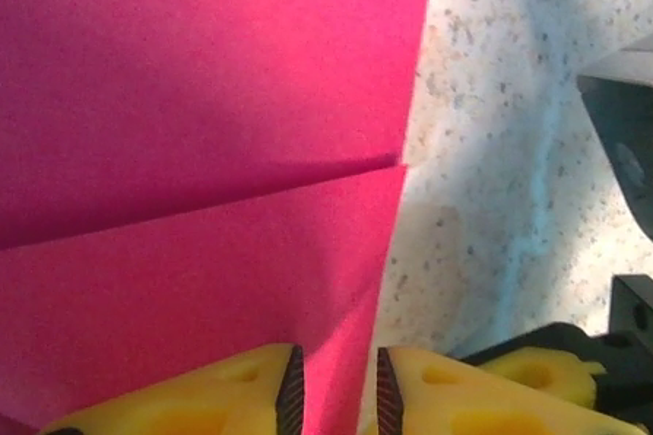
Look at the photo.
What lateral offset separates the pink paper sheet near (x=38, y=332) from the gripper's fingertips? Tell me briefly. From here, 1.5 inches to the left.
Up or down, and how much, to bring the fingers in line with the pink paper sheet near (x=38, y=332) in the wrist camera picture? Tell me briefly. Roughly 0.9 inches up.
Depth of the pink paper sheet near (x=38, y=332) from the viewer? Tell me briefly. Maybe 2.7 inches.
